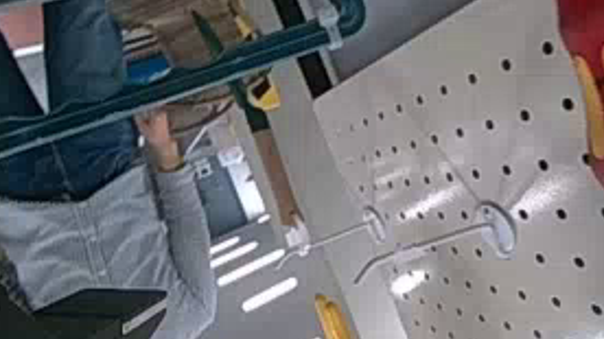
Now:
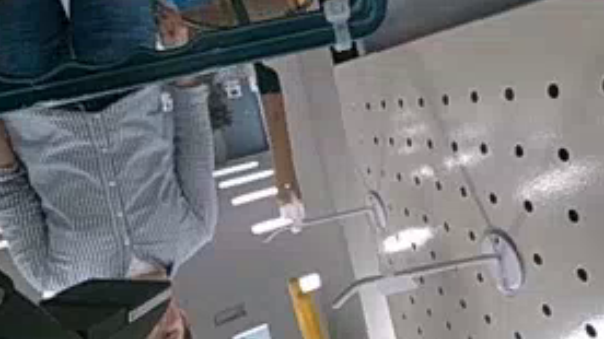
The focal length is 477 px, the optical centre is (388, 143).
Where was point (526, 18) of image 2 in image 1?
[473, 13]
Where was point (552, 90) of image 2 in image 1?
[505, 65]
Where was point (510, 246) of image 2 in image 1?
[499, 211]
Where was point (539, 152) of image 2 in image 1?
[506, 119]
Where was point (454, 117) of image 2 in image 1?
[429, 113]
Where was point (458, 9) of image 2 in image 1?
[417, 25]
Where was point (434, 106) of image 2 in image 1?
[411, 108]
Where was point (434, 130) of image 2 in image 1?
[414, 130]
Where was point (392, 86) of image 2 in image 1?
[371, 102]
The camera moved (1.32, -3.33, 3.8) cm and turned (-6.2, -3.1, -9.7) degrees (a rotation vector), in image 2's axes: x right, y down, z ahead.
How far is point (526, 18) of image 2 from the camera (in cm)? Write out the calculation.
Match in image 1: (473, 13)
Lens distortion: small
Without the rotation = (473, 13) rotated by (6.2, 3.1, 9.7) degrees = (530, -27)
Shift in y = -27 - 18 = -45 px
Pixels from centre = -27 - 143 = -170 px
Depth = (focal length * move down - pixels from centre * move ahead) / shift = (477 * (-3.33) - (-170) * 3.8) / (-45) = (-1588.41 - (-646)) / (-45) = -942.41 / (-45) = 20.9 cm
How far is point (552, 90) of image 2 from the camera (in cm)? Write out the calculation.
Match in image 1: (505, 65)
Lens distortion: small
Without the rotation = (505, 65) rotated by (6.2, 3.1, 9.7) degrees = (552, 34)
Shift in y = 34 - 90 = -56 px
Pixels from centre = 34 - 143 = -109 px
Depth = (focal length * move down - pixels from centre * move ahead) / shift = (477 * (-3.33) - (-109) * 3.8) / (-56) = (-1588.41 - (-414.2)) / (-56) = -1174.21 / (-56) = 21.0 cm
